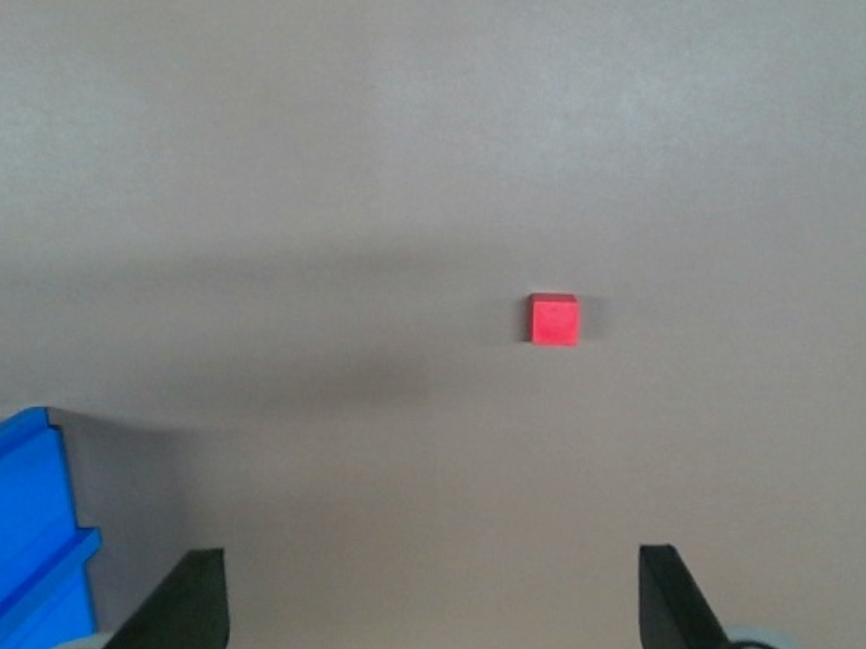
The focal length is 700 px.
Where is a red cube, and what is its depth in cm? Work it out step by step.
Pixel: (554, 310)
Opposite edges: (554, 293), (554, 344)
Span in the image = 344 - 293 = 51 px
Actual span ≈ 4.0 cm
Distance from the camera = focal length * actual span / span in the image = 700 * 4.0 / 51 = 54.9 cm
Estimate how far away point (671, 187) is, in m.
0.559
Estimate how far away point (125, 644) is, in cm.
11.4
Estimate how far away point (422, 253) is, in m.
0.572
